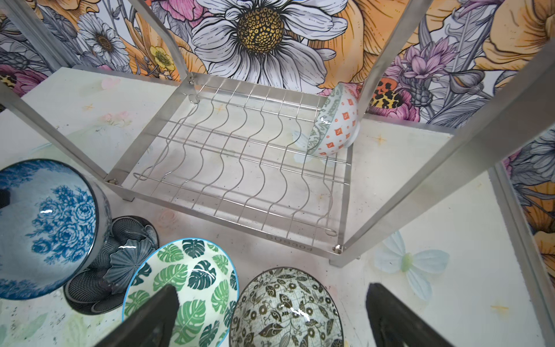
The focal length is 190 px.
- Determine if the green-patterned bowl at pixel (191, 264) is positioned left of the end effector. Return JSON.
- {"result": true}
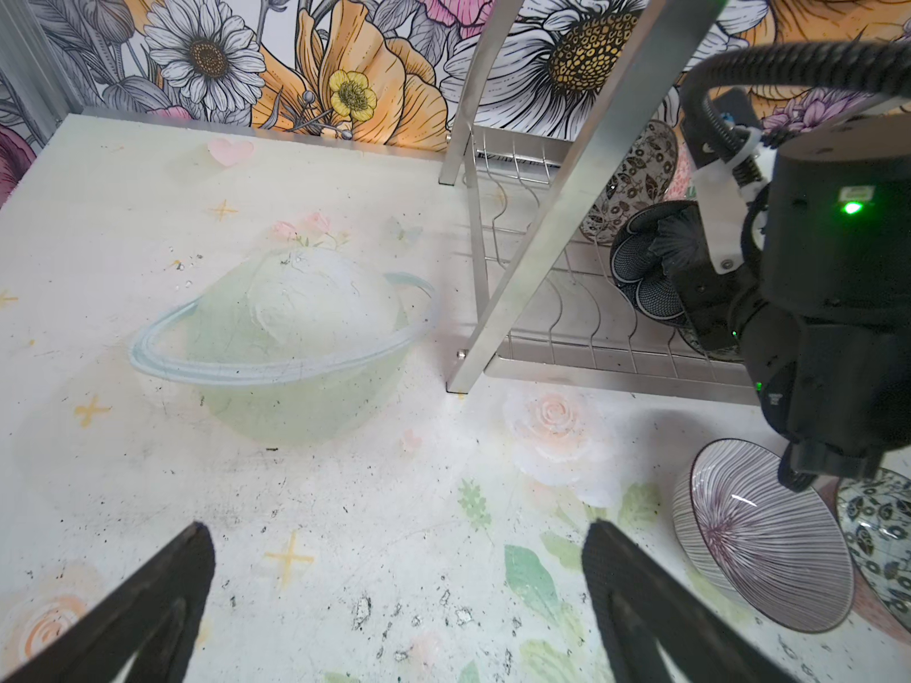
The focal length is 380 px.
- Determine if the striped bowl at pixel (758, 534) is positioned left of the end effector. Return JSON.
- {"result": false}
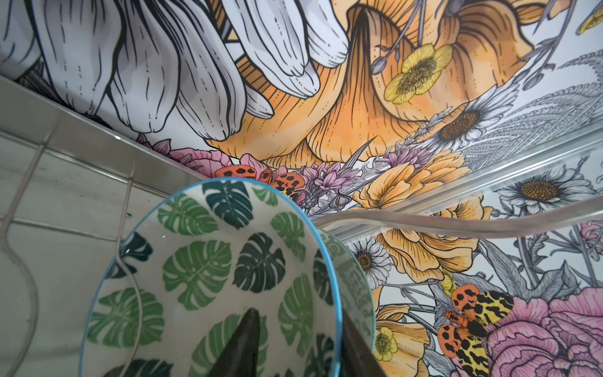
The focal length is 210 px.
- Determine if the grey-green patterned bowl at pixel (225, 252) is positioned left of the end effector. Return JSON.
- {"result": true}
